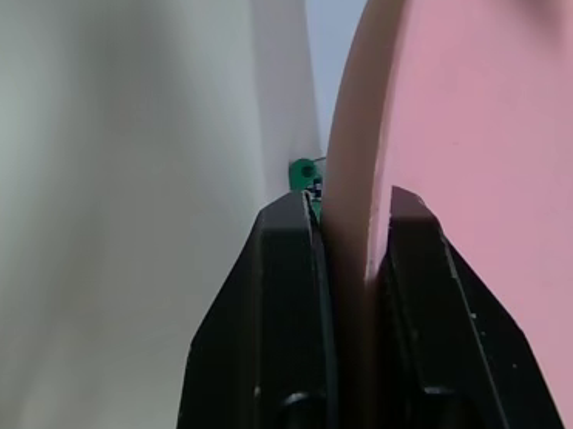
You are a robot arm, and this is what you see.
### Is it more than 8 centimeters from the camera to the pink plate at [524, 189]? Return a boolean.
true

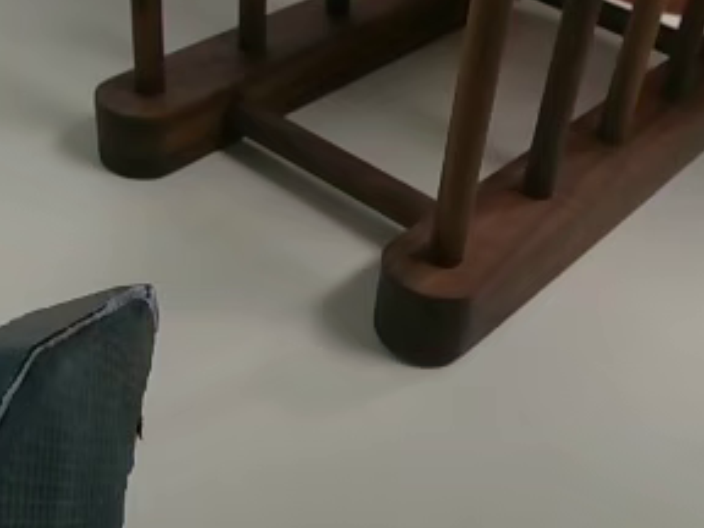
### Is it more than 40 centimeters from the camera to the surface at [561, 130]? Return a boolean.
false

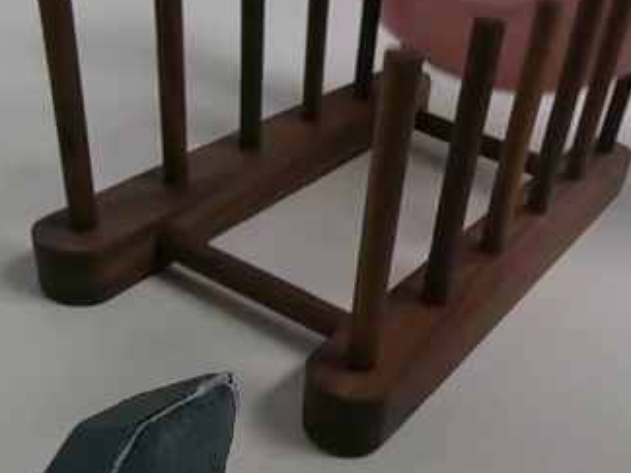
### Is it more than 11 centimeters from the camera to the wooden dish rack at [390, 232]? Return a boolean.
true

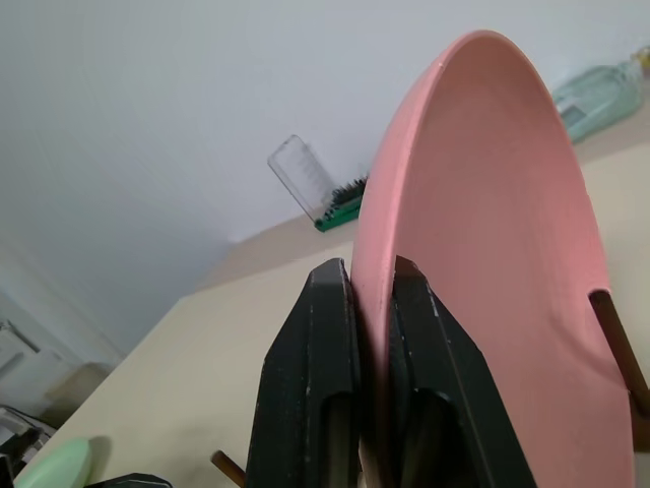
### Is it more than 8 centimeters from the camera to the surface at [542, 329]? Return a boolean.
true

